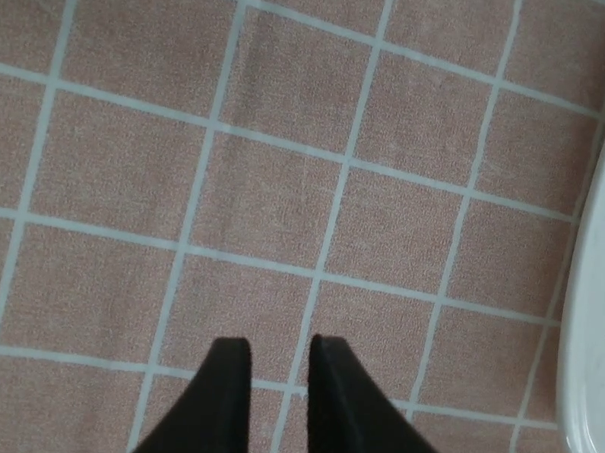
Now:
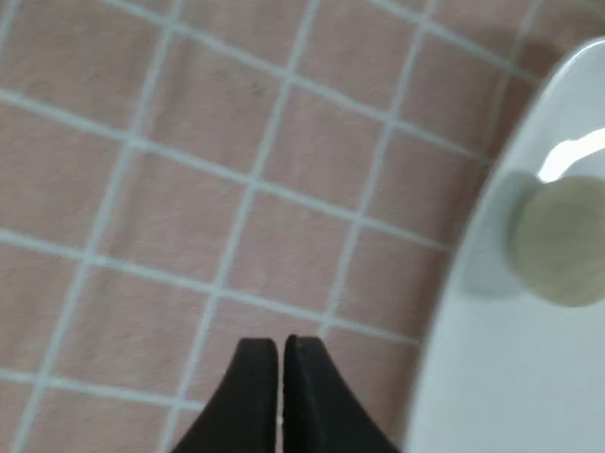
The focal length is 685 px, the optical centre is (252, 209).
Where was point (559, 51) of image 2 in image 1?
out of view
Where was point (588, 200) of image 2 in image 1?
out of view
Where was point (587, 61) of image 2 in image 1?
out of view
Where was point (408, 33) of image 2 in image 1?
out of view
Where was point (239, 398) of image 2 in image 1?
on the gripper
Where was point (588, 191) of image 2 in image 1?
out of view
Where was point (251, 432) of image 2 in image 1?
on the gripper
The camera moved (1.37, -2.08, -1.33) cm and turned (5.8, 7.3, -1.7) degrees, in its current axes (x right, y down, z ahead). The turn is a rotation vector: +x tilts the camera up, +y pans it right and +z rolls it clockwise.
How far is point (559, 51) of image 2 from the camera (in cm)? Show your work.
Same point in image 1: out of view, so can't triangulate
Depth: about 30.5 cm
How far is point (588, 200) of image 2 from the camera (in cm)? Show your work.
Same point in image 1: out of view, so can't triangulate
Depth: about 26.3 cm
